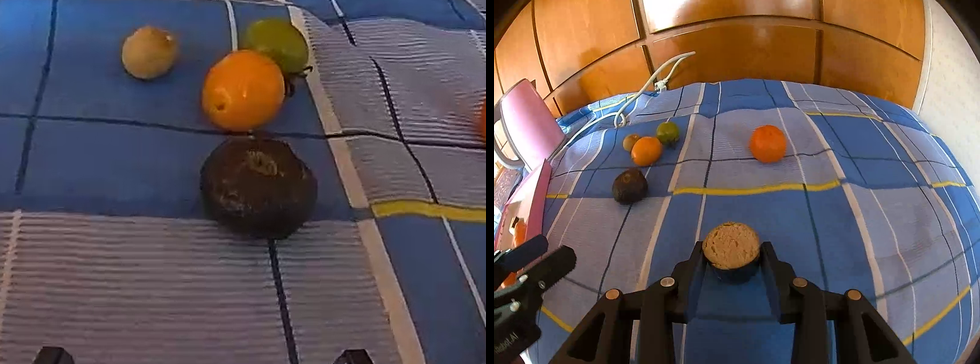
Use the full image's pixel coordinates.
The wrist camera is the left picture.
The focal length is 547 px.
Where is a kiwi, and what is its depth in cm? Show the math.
Location: (150, 51)
Edge pixels: (120, 53), (178, 53)
Size in pixels = 178 - 120 = 58 px
Physical size ~ 2.8 cm
Distance = focal length * physical size / size in pixels = 547 * 2.8 / 58 = 26.4 cm
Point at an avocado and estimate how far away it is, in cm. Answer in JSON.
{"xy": [257, 187], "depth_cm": 19.0}
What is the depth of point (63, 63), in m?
0.255
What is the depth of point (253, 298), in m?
0.181
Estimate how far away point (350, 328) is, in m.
0.176
